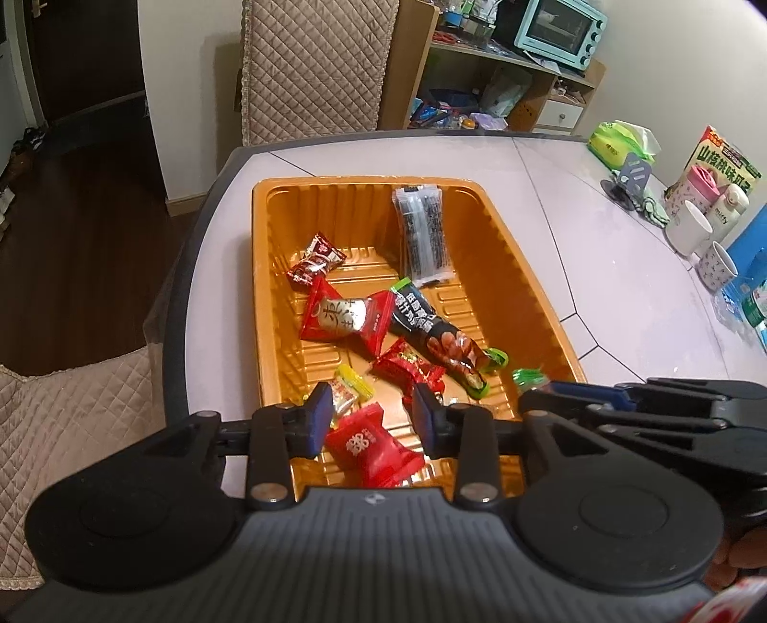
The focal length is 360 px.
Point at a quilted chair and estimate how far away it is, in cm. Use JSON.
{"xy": [316, 66], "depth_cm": 84.4}
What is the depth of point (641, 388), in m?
0.15
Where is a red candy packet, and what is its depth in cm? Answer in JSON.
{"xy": [371, 448], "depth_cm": 20.6}
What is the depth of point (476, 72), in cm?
127.0
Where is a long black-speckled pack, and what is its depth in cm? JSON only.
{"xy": [422, 235], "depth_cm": 30.7}
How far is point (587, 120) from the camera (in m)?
1.21
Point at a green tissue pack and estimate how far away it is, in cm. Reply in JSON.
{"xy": [618, 144], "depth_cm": 58.8}
